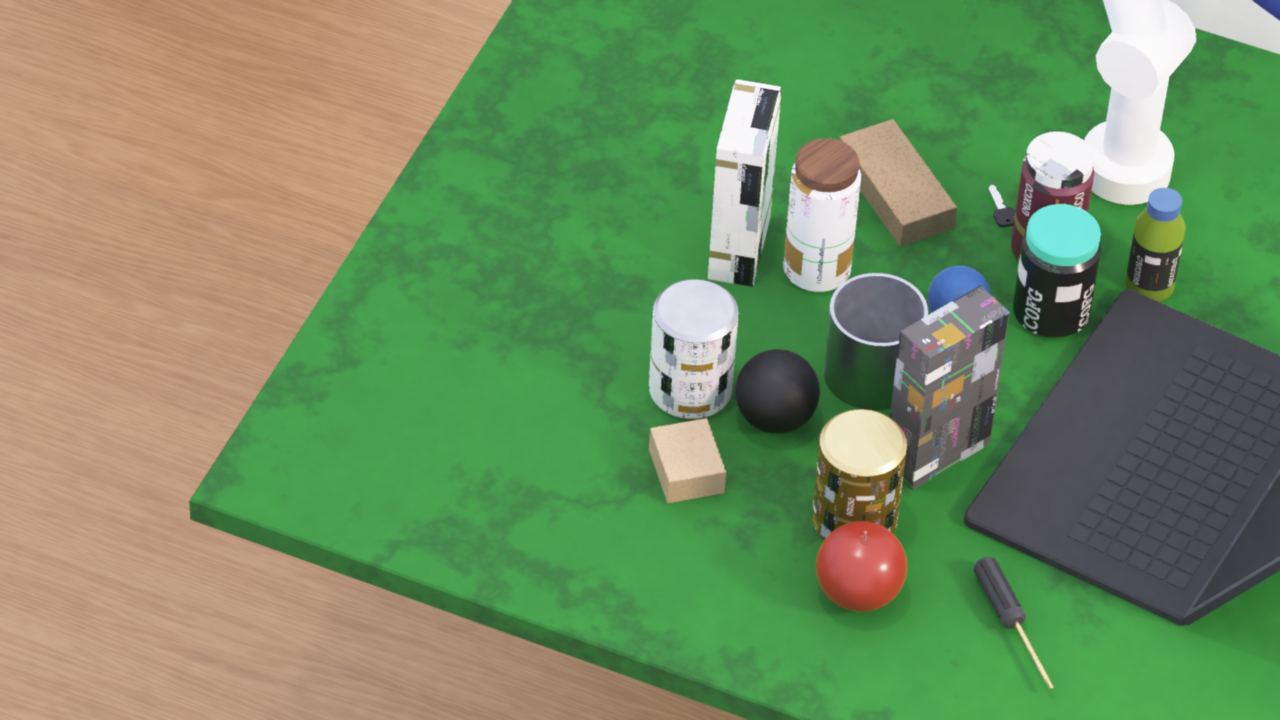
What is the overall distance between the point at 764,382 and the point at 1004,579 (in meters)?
0.274

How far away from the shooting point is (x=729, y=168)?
3.902 m

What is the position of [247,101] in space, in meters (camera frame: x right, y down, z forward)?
(-0.461, -0.303, 5.182)

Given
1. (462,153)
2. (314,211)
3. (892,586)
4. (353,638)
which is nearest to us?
(892,586)

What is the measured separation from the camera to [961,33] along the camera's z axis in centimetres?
424.0

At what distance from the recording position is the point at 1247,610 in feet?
12.410

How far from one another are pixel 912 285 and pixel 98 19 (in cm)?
166.0

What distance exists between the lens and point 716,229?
156.05 inches

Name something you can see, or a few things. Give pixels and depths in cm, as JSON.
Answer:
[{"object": "can", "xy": [693, 349], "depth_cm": 382.8}, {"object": "box", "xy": [948, 383], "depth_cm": 377.6}]

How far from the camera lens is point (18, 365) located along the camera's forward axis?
4.896 metres

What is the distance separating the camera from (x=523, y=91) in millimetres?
4166

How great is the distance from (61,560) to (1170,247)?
1.365 metres

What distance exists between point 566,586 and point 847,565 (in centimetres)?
24.5

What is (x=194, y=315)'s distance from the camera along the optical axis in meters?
4.955

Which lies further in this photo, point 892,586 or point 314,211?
point 314,211

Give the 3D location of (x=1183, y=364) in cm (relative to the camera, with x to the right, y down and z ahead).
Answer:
(48.6, 0.4, 395.1)

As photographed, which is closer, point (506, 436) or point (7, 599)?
point (506, 436)

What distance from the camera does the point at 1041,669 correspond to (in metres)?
3.715
